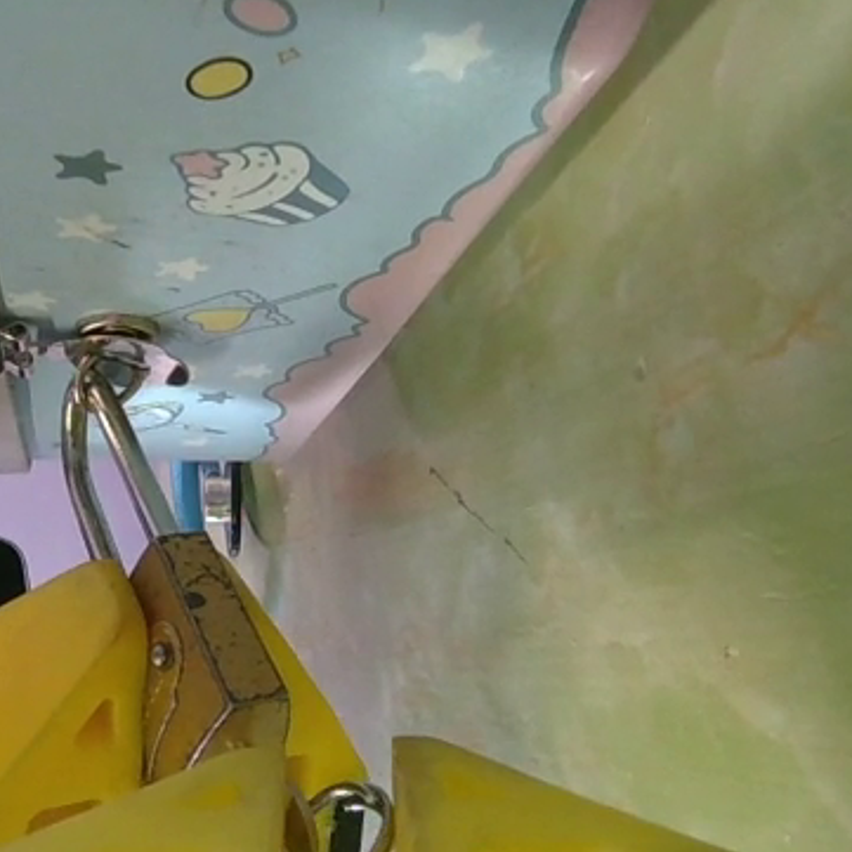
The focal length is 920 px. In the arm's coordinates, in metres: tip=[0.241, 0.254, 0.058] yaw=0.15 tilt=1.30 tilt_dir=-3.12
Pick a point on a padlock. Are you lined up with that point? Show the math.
Padlock: at (204, 652)
Going straight down, the gripper lands at: (741, 701)
Gap right in the image ~ -0.014 m
Gap up in the image ~ 0.010 m
Image right, in the arm's axes = (cos(yaw), sin(yaw)) = (cos(0.15), sin(0.15)) = (0.989, 0.149)
Image up, in the arm's axes = (-sin(yaw), cos(yaw)) = (-0.149, 0.989)
Move = gap right * image right + gap up * image up = -0.014 * (0.989, 0.149) + 0.010 * (-0.149, 0.989) = (-0.015, 0.008) m
Target = tip + move = (0.241, 0.254) + (-0.015, 0.008) = (0.226, 0.262) m
Distance to move = sqrt((-0.015)**2 + 0.008**2) = 0.017 m
Lined up (within 0.02 m)? 0.017 < 0.02, so yes
